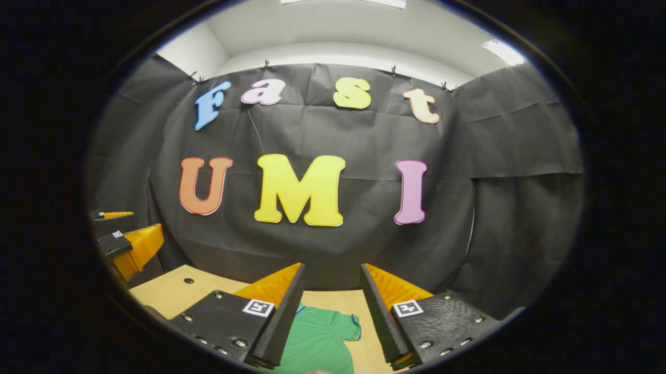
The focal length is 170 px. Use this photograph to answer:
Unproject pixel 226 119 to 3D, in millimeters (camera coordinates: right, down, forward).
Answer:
(-534, -406, 637)

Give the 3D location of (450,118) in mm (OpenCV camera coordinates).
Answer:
(695, -494, 723)

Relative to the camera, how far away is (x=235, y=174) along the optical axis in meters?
0.615

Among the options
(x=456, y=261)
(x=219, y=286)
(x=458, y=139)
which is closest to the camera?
(x=219, y=286)

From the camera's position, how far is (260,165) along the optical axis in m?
0.633

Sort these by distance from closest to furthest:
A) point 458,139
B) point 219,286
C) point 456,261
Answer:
point 219,286 → point 456,261 → point 458,139

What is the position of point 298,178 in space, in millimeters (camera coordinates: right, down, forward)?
(-134, -54, 637)

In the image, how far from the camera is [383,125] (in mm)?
689

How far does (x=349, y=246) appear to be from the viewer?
0.603m

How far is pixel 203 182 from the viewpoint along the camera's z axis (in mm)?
575

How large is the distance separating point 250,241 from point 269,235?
0.306 ft

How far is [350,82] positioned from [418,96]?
1.320 feet

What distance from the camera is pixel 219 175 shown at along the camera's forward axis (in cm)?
59.4

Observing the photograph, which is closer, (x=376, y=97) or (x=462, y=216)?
(x=462, y=216)

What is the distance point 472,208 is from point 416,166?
41.6cm

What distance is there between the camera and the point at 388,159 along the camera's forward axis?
658 mm

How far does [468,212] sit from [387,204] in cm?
46.8

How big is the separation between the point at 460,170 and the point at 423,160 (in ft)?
0.799

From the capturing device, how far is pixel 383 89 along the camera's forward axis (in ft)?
2.433

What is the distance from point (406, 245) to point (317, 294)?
0.438m

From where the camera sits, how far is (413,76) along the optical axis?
844mm

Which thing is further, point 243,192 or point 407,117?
point 407,117

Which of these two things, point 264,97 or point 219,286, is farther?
point 264,97
